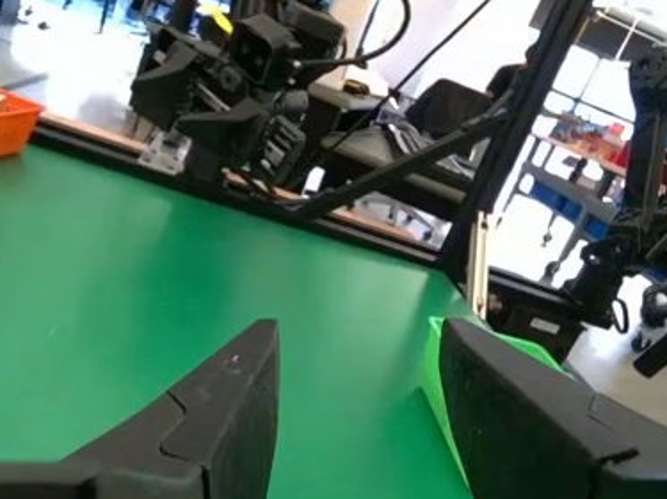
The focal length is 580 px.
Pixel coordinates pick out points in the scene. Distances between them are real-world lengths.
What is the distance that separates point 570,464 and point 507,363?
0.022m

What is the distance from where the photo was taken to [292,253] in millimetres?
662

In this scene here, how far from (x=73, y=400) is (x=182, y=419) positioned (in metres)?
0.295

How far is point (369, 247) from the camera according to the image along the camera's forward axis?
0.785 meters

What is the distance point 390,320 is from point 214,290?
7.44 inches

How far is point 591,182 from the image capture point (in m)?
4.631

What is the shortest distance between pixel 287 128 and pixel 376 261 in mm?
290

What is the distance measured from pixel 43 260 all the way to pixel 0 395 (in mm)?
169

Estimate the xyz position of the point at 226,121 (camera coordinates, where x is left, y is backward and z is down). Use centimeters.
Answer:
(8.9, -47.8, -10.7)

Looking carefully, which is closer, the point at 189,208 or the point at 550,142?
the point at 189,208

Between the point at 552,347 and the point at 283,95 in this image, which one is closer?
the point at 283,95

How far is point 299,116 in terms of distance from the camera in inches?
23.61

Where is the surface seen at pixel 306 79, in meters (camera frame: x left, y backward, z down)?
(0.028, -0.588, -0.174)

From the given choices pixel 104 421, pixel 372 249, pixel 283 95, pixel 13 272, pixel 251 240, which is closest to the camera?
pixel 104 421

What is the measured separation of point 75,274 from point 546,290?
27.54 inches

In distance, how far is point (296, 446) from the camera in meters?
0.360

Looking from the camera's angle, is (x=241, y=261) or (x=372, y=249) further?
(x=372, y=249)

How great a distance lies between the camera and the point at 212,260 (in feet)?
1.858

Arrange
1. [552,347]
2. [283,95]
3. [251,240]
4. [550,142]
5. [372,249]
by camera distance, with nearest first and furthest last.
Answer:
[283,95]
[251,240]
[372,249]
[552,347]
[550,142]

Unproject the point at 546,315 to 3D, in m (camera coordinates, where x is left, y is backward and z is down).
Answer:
(-0.311, -0.857, 0.096)

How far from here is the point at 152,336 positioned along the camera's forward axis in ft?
1.341

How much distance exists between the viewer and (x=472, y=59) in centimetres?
447.6

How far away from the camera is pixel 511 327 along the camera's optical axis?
85.2 centimetres
